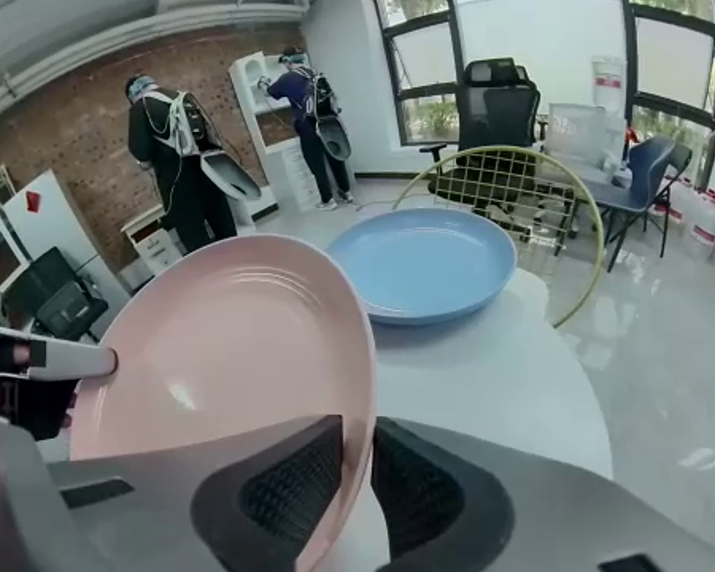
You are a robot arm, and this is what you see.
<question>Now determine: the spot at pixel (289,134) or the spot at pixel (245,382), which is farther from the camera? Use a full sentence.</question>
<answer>Ranking the spot at pixel (289,134) and the spot at pixel (245,382) by depth, the farther comes out as the spot at pixel (289,134).</answer>
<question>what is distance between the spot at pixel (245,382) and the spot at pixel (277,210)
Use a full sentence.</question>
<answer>distance from the spot at pixel (245,382) to the spot at pixel (277,210) is roughly 3365 millimeters</answer>
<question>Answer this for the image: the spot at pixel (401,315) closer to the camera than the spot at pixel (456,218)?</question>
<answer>Yes.</answer>
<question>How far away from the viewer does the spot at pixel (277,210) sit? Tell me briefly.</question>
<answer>The spot at pixel (277,210) sits 3148 millimeters from the camera.</answer>
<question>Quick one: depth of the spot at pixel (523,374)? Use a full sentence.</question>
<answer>The estimated depth of the spot at pixel (523,374) from the camera is 168 millimeters.</answer>
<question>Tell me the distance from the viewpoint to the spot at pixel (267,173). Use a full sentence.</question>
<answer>The camera is separated from the spot at pixel (267,173) by 2852 millimeters.</answer>
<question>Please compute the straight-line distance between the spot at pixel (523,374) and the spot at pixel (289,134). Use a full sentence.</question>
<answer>The distance of the spot at pixel (523,374) from the spot at pixel (289,134) is about 3678 millimeters.</answer>
